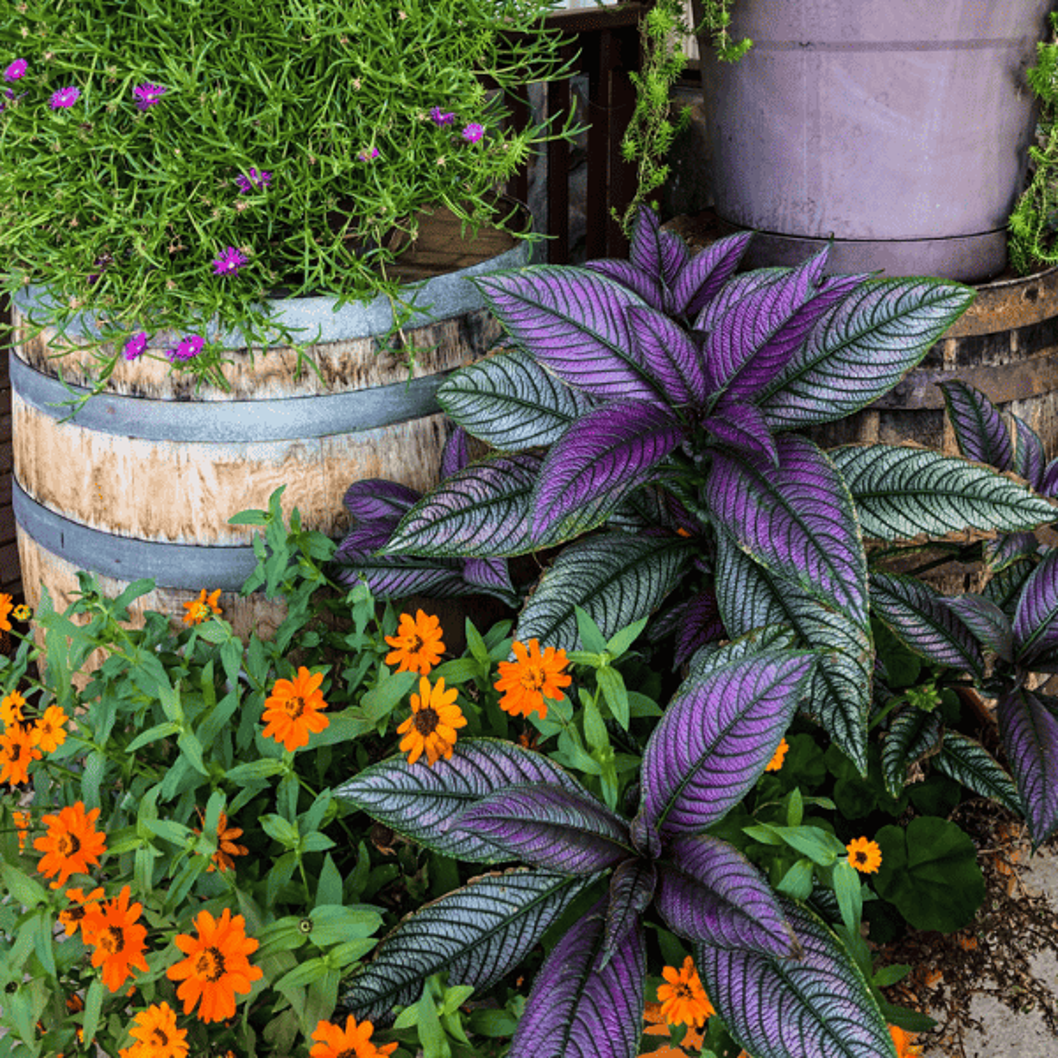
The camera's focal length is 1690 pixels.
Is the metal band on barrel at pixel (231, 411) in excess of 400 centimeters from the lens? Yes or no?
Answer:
No.
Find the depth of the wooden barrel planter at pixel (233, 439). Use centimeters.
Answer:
About 187 centimeters from the camera.
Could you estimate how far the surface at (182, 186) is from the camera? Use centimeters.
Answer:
It's roughly 173 centimeters from the lens.
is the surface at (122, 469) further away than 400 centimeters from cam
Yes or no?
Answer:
No.
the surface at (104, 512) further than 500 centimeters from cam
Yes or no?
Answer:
No.
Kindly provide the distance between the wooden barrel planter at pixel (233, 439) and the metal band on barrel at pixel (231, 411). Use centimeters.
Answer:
Somewhere around 3 centimeters.
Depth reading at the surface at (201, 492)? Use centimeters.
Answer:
About 189 centimeters.
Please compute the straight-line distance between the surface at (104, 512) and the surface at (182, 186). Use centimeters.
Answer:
approx 42 centimeters
